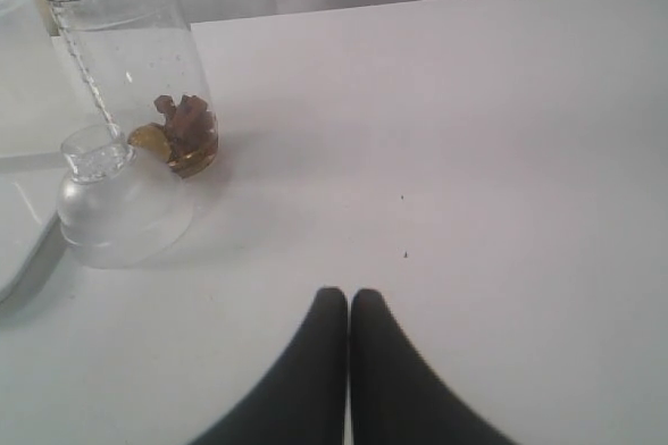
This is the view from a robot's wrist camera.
Should the jaws be shifted right to match up with the measuring cup? Return a boolean.
False
What distance along the pointing axis separates the jaws from the measuring cup (inches)? Tell me briefly.
Looks like 11.8 in.
What's the lateral misalignment of the lid relative to the jaws (inches)? Tell me briefly.
5.7 in to the left.
how far do the fingers have to go forward to get to the lid
Use inches. Tell me briefly.
9.8 in or so.
